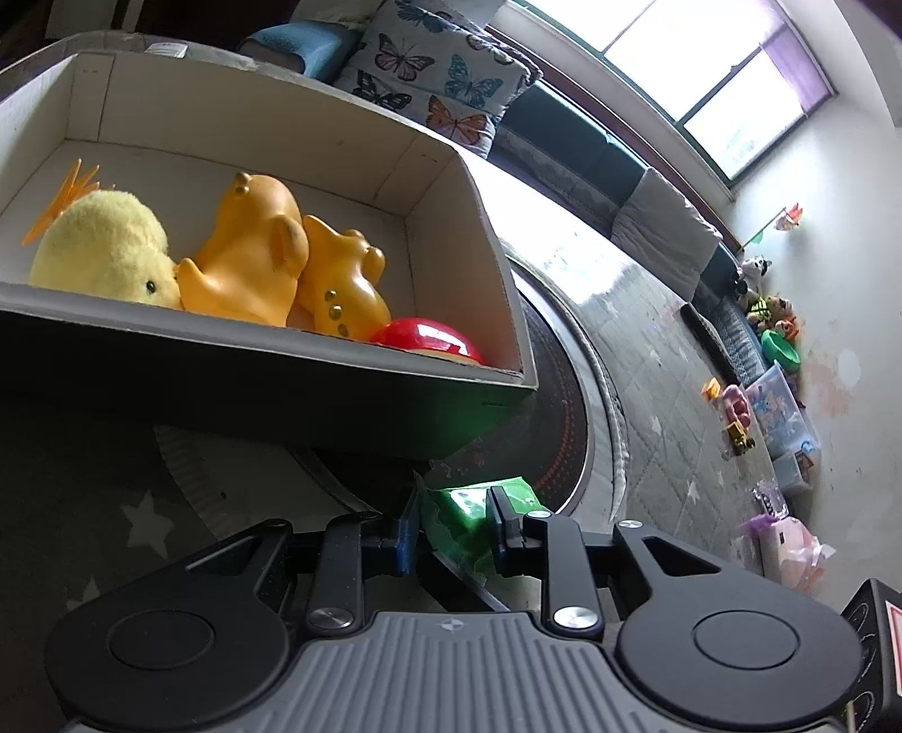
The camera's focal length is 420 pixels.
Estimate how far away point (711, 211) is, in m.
1.93
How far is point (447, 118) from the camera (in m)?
1.17
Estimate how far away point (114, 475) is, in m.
0.11
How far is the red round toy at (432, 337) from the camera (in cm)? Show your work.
True size ≈ 3.7 cm
Edges: (381, 328), (473, 345)
Apparent size = √((473 - 381)² + (345 - 328)²) = 94 px
Distance = focal length × true size / apparent size = 420 × 3.7 / 94 = 16.5 cm
